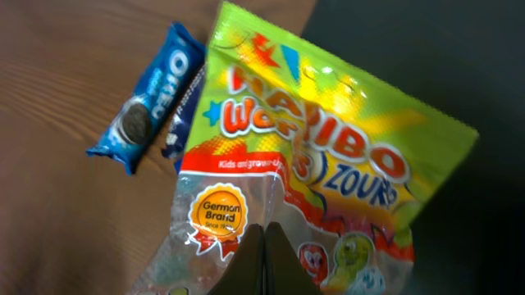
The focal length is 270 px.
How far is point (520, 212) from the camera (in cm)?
21.9
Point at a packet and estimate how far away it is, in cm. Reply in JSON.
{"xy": [137, 122], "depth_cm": 29.4}
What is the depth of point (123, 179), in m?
0.314
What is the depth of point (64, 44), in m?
0.436
